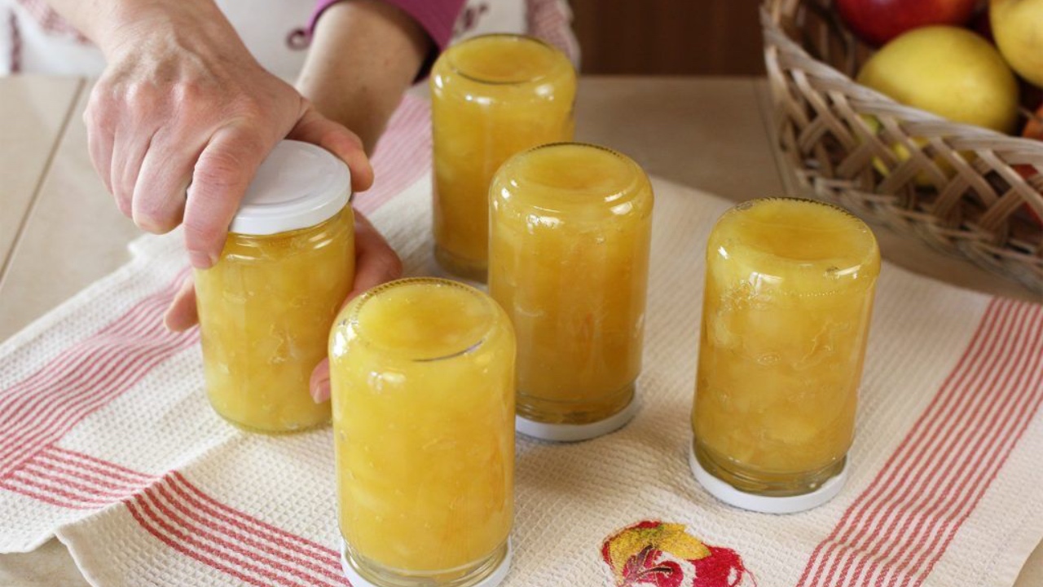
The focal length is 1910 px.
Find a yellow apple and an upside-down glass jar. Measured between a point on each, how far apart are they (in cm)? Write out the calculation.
Yellow apple: pixel (947, 75), depth ≈ 95.2 cm
Upside-down glass jar: pixel (781, 352), depth ≈ 77.7 cm
Gap across the image ≈ 17.0 cm
Depth gap = 95.2 − 77.7 = 17.5 cm
Total distance = √(gap across the image² + depth gap²) = √(17.0² + 17.5²) = 24.4 cm
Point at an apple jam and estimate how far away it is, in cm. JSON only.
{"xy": [424, 433], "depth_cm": 72.7}
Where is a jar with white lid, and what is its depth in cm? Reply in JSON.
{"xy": [279, 292], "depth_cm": 81.3}
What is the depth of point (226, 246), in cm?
80.5
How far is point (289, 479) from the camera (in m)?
0.830
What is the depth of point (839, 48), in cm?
107.5
